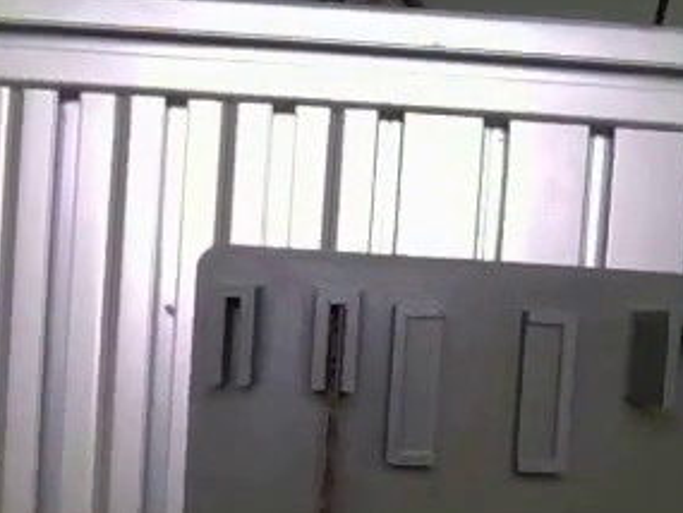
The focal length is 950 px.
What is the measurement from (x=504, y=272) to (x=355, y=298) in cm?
5.9

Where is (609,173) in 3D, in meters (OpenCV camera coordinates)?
(0.100, -0.030, 0.359)

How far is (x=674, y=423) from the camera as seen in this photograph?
344 mm

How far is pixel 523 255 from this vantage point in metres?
0.354

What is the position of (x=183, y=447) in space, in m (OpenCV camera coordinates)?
(-0.059, 0.071, 0.347)

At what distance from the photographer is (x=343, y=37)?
1.176 ft

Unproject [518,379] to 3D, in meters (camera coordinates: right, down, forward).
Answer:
(0.064, 0.045, 0.341)

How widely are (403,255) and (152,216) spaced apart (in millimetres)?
94

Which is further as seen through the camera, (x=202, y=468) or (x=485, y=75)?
(x=485, y=75)

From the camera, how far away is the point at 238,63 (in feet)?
1.175

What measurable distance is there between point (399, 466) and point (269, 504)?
0.049 meters

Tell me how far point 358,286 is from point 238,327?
0.152ft

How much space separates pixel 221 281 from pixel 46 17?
0.119 m

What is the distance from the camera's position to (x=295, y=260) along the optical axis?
1.128 ft

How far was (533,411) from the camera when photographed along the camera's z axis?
0.337 meters

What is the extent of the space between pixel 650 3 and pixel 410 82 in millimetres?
927

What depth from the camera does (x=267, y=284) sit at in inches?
13.48

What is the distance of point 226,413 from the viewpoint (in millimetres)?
340

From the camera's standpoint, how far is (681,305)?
346 millimetres
